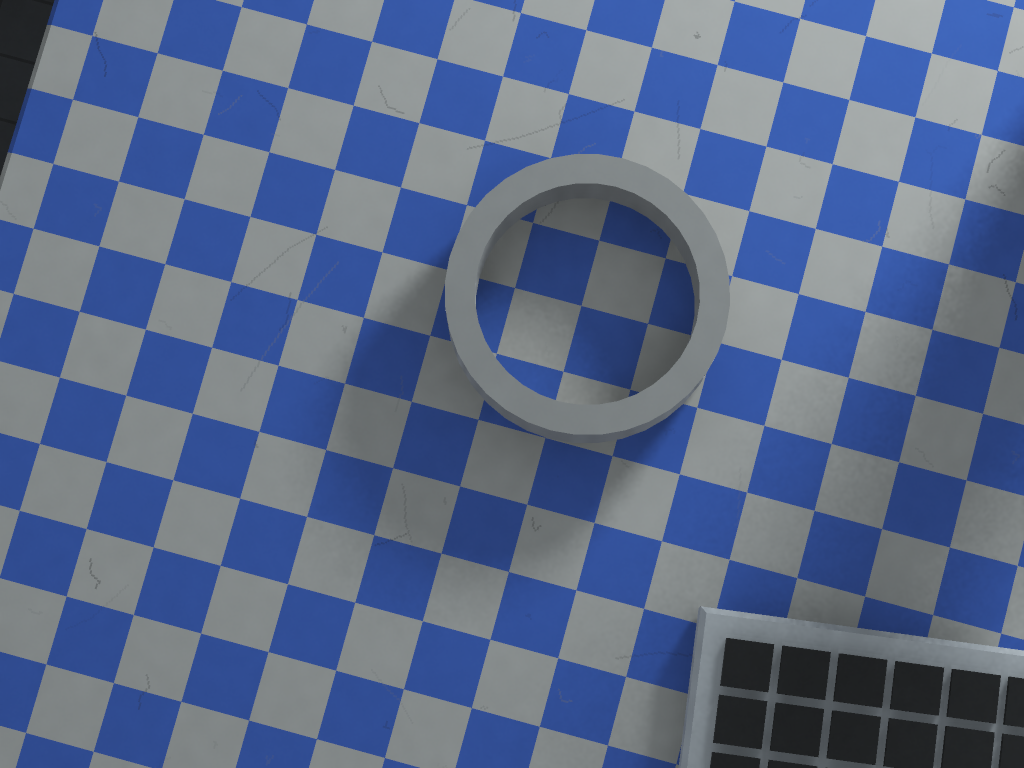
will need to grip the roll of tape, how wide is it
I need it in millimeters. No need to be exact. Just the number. 96
